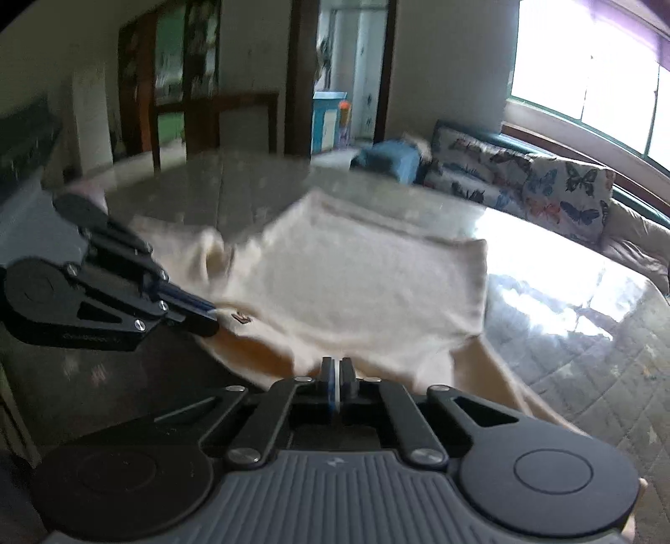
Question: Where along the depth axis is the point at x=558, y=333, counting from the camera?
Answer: Approximately 28 cm.

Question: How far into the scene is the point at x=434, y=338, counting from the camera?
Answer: Approximately 27 cm.

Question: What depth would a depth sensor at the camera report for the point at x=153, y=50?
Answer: Approximately 276 cm.

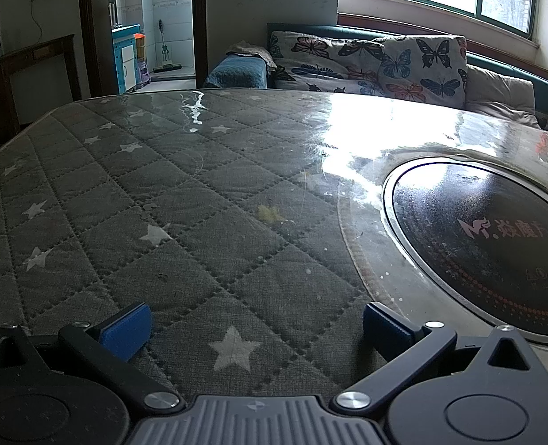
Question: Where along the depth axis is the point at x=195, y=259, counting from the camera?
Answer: Approximately 20 cm.

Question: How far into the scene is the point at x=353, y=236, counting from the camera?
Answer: Approximately 22 cm.

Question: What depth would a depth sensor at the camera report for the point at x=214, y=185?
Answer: Approximately 27 cm.

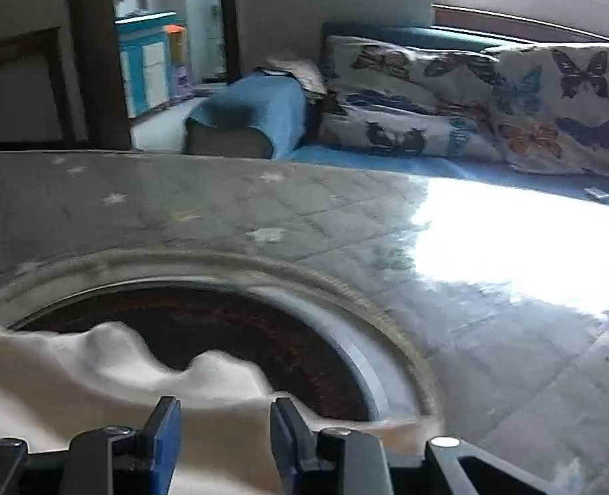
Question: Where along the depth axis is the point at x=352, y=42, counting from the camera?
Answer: Approximately 167 cm.

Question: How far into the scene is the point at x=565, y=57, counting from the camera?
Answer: Approximately 145 cm.

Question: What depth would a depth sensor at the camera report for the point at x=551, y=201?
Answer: Approximately 44 cm.

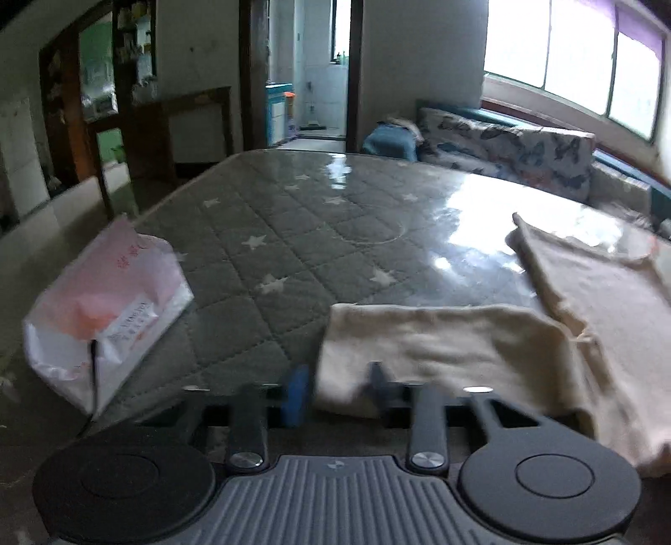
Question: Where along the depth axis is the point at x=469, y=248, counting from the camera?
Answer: Approximately 31 cm.

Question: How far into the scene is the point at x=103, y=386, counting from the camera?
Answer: Approximately 14 cm.

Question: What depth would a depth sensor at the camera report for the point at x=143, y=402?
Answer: Approximately 16 cm.

